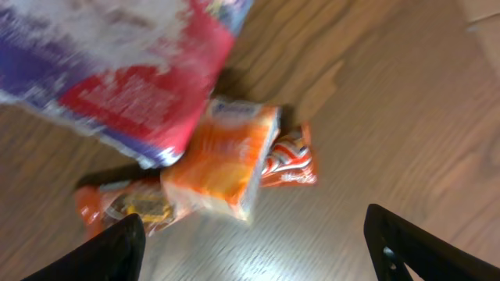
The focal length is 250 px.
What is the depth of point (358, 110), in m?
0.243
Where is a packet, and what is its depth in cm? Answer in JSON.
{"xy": [211, 182], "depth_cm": 15.1}
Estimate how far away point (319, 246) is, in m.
0.238
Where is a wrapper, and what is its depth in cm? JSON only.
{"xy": [108, 201], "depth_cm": 16.8}
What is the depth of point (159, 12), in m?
0.131
